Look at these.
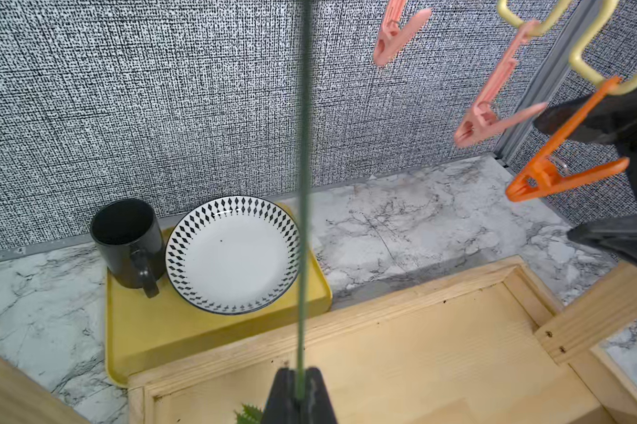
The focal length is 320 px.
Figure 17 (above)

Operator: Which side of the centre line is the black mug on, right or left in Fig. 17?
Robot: left
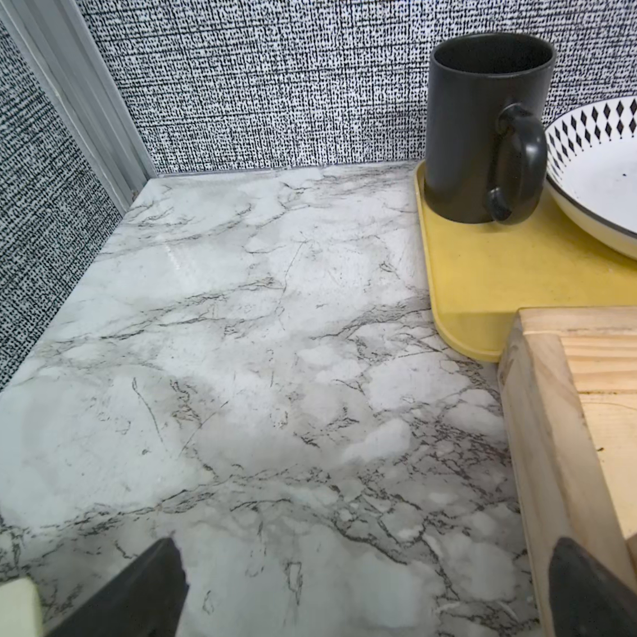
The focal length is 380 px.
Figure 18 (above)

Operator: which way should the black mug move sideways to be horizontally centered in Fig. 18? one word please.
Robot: left
